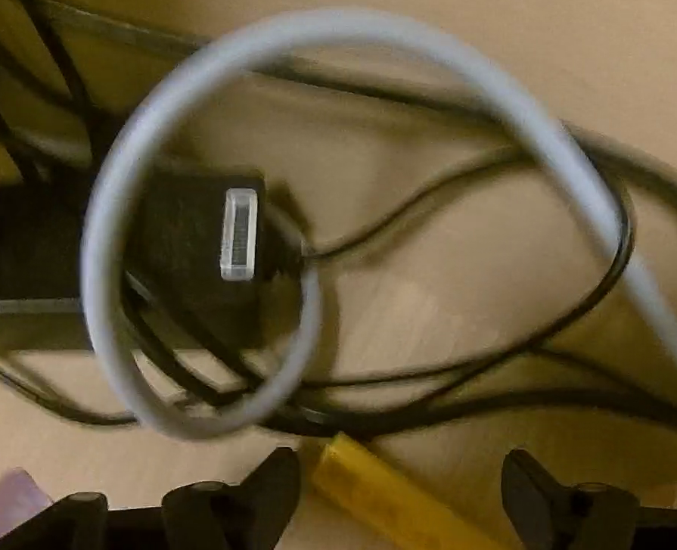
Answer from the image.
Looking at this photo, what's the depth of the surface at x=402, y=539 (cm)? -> Depth: 16.0 centimetres.
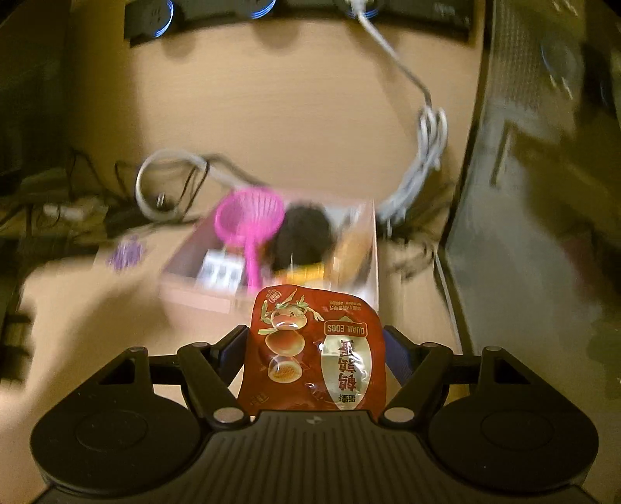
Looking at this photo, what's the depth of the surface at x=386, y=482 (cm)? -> Depth: 3.7 centimetres.
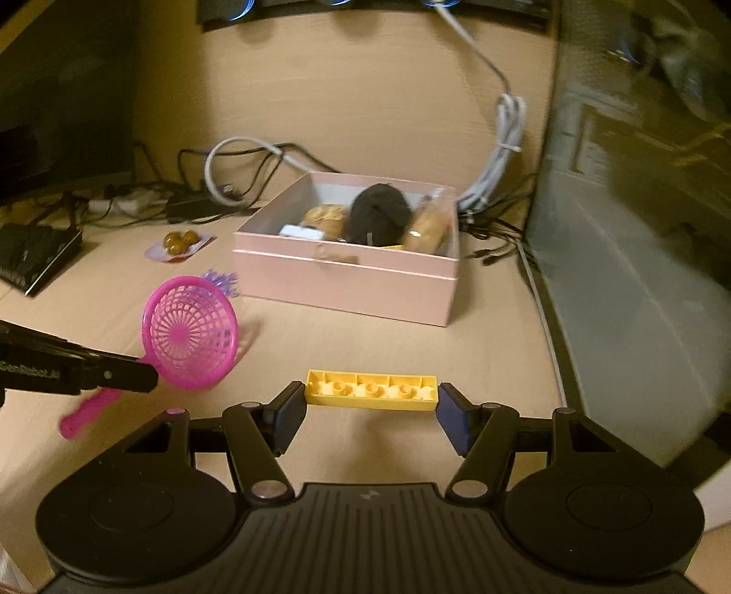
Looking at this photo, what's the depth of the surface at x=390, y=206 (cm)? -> Depth: 34.4 centimetres.
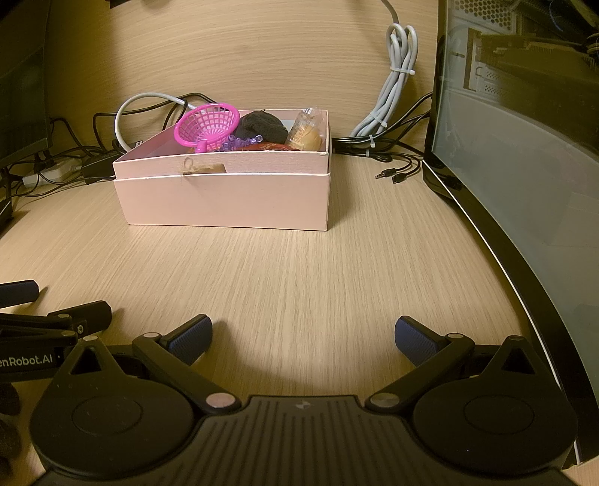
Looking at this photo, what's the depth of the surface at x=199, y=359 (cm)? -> Depth: 13.5 centimetres.
